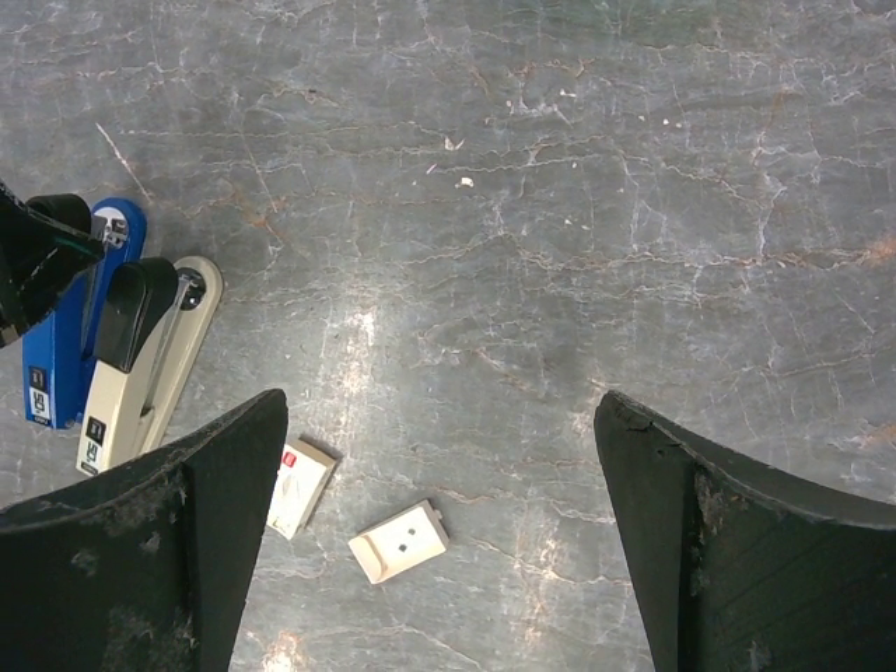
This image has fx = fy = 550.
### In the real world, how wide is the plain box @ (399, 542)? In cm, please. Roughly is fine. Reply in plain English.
The breadth of the plain box @ (399, 542) is about 3 cm.

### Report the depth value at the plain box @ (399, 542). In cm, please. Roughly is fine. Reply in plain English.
In camera coordinates, the plain box @ (399, 542) has a depth of 34 cm.

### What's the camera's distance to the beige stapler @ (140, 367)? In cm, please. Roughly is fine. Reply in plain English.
From the viewpoint of this photo, the beige stapler @ (140, 367) is 32 cm away.

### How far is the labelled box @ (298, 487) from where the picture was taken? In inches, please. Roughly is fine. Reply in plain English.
The distance between the lens and the labelled box @ (298, 487) is 13 in.

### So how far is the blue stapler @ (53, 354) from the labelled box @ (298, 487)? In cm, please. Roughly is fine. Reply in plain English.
The estimated distance from the labelled box @ (298, 487) to the blue stapler @ (53, 354) is 16 cm.

